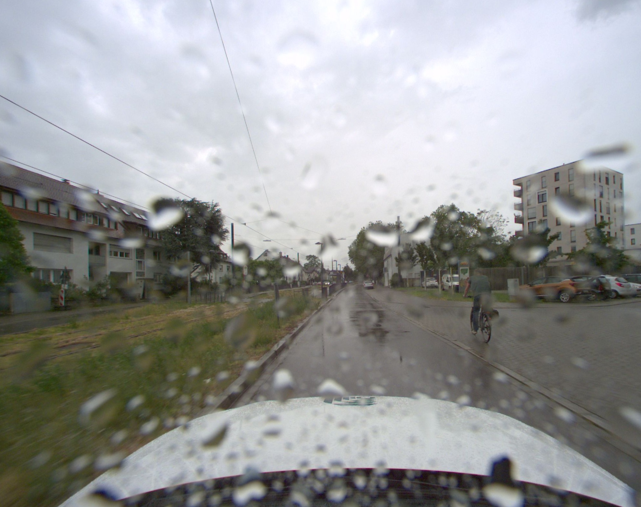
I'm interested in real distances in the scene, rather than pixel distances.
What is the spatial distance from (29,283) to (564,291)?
3199cm

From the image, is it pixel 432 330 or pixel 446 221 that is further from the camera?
pixel 446 221

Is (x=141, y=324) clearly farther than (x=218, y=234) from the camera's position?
No

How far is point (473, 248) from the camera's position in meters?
46.3

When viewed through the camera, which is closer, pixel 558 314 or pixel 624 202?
pixel 558 314

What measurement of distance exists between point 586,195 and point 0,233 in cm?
7513

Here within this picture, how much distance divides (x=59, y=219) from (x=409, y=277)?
41642 mm

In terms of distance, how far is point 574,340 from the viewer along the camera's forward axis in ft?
20.6

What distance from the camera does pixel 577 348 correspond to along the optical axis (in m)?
5.69

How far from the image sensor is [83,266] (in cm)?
3080

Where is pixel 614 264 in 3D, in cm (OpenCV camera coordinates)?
(2724, 97, 2689)

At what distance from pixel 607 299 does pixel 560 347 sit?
16420mm

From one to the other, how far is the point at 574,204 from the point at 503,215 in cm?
2140

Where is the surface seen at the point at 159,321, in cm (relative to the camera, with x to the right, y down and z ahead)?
(-693, 296, 1411)

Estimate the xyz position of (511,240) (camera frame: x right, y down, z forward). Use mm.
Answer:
(26967, -1826, 42155)

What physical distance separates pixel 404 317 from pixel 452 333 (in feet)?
13.2

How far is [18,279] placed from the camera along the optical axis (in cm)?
2089

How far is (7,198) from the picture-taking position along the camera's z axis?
2566 centimetres

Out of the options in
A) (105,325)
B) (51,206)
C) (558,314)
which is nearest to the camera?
(558,314)

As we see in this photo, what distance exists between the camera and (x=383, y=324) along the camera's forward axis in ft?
34.3

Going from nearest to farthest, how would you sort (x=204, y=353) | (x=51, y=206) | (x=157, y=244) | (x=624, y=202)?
(x=204, y=353)
(x=51, y=206)
(x=157, y=244)
(x=624, y=202)

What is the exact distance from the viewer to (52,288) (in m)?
24.7

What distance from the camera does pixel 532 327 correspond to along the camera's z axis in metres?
8.28
